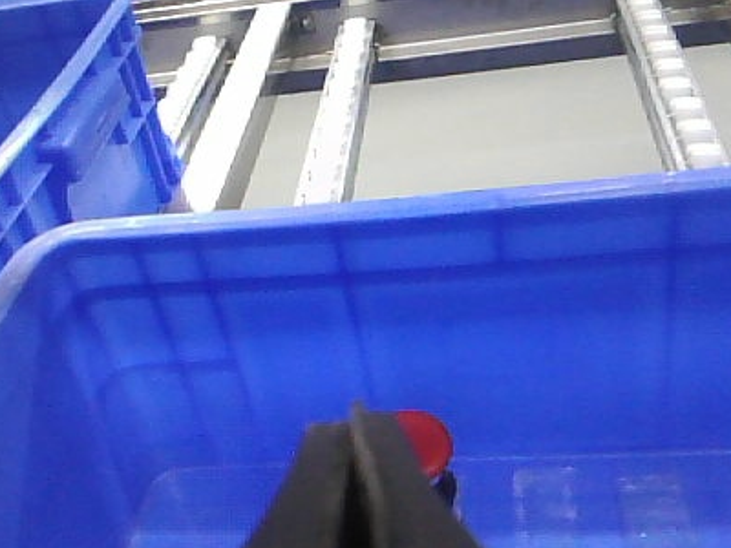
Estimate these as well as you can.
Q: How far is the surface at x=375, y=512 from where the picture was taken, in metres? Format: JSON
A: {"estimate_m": 0.090}
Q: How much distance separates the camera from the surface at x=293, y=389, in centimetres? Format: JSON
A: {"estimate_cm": 45.0}
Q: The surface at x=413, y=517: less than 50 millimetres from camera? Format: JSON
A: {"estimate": false}
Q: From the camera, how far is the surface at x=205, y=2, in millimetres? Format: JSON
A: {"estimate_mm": 1065}
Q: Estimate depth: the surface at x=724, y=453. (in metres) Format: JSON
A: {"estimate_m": 0.452}
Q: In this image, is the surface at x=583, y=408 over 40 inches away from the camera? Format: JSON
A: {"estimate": false}
